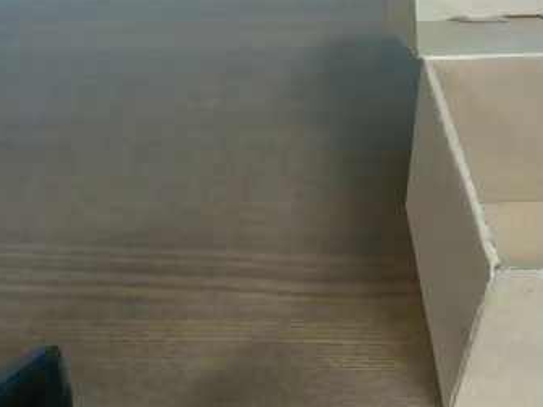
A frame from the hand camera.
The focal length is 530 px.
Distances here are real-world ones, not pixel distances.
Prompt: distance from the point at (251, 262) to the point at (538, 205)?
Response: approximately 178 millimetres

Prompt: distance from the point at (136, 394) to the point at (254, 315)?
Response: approximately 66 millimetres

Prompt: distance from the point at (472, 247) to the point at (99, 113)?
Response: approximately 331 millimetres

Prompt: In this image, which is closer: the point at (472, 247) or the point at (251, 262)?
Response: the point at (472, 247)

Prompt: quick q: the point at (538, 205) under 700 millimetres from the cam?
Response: yes

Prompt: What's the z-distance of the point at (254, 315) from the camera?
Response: approximately 275 millimetres

